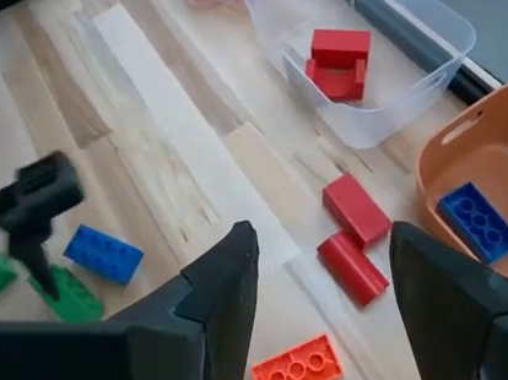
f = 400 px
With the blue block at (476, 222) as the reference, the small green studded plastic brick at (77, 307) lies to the left in the picture.
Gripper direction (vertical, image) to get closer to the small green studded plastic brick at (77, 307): down.
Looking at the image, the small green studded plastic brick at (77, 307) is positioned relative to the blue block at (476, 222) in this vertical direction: down.
